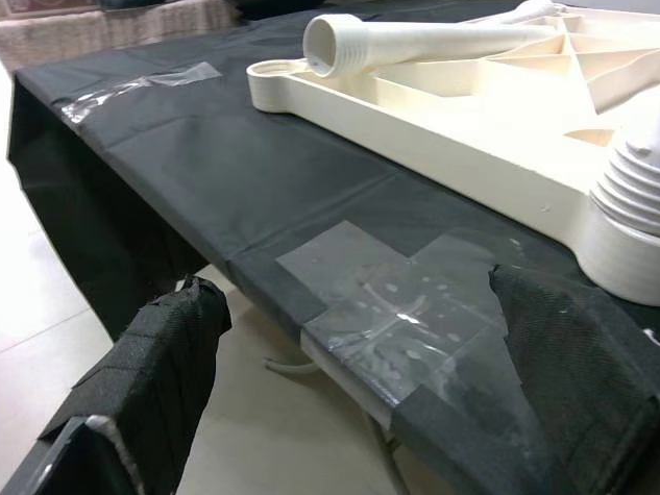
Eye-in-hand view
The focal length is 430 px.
depth reading for pixel (341, 253): 25.9 cm
depth reading for pixel (643, 308): 20.8 cm
depth reading for pixel (130, 17): 103.4 cm
depth reading for pixel (639, 442): 6.0 cm
depth reading for pixel (81, 402): 6.2 cm
depth reading for pixel (199, 88): 47.9 cm
pixel (28, 96) depth value: 61.3 cm
